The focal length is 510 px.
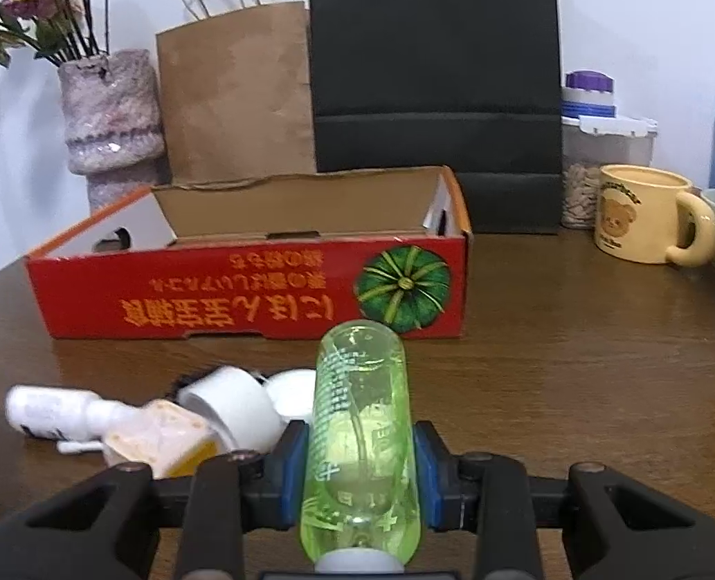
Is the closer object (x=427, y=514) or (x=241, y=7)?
(x=427, y=514)

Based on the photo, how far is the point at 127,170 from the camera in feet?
1.927

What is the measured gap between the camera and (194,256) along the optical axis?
0.319m

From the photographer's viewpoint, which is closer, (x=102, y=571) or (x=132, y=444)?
(x=102, y=571)

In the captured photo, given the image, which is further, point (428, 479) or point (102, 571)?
point (428, 479)

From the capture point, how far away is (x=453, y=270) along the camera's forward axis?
0.307 meters

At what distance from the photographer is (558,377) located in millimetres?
281

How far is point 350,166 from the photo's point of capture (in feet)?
1.730

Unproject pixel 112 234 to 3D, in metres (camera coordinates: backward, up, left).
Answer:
(-0.454, 0.055, 0.235)

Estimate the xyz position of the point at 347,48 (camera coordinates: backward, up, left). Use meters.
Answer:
(-0.483, 0.246, 0.010)

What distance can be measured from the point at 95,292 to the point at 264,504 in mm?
307

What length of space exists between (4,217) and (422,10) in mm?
784

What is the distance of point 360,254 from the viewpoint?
30.8 centimetres

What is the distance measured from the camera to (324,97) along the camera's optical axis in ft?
1.658

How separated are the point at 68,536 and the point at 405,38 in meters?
0.508

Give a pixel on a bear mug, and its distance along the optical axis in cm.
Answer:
(647, 213), 41.0 cm

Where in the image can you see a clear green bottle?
[360, 435]

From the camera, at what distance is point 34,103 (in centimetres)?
67.5

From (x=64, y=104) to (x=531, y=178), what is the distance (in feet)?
1.825
